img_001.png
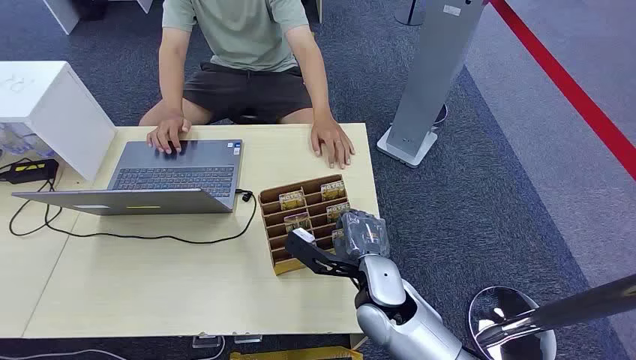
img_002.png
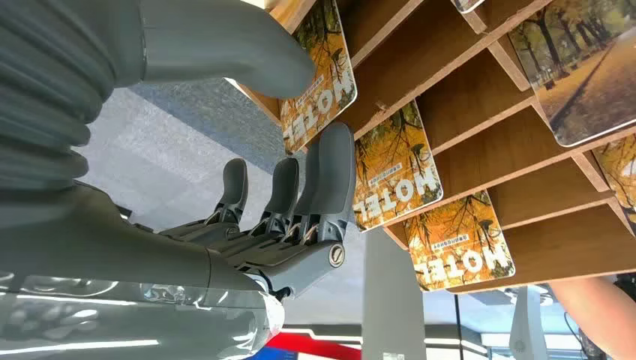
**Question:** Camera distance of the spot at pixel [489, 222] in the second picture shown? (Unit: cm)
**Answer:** Around 20.4 centimeters.

